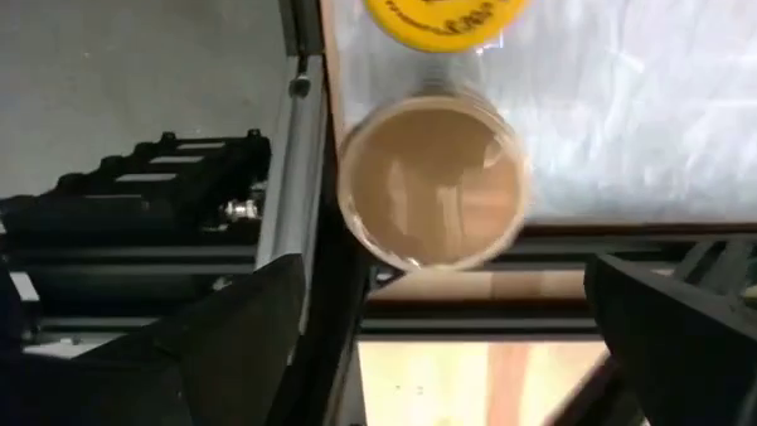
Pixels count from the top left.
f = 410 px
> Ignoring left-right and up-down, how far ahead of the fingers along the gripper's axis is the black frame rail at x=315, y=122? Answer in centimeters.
13.3
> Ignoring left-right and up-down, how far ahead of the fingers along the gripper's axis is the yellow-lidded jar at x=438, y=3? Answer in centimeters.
3.4
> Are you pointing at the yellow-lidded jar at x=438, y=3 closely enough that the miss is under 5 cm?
no
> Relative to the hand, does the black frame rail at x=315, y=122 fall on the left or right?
left
